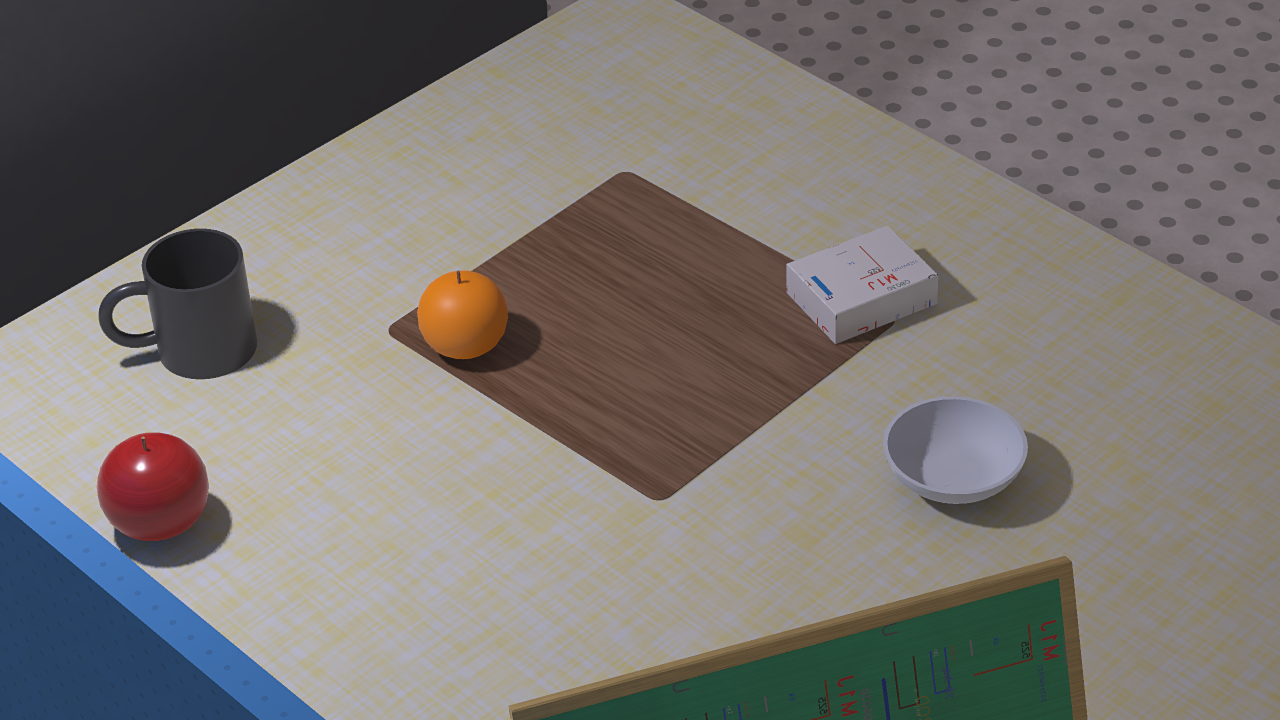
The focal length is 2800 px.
- Can you estimate how far the mug at (191, 304) is from the box at (862, 284) in feet? Tell me briefly.
- About 1.6 feet, straight-line.
- What's the camera depth reading for the mug at (191, 304) in feet? Tell me briefly.
- 6.4 feet, roughly.
- How long would a straight line from the point at (814, 616) to the bowl at (955, 449) be in feet? Tell me briefly.
- Close to 0.6 feet.
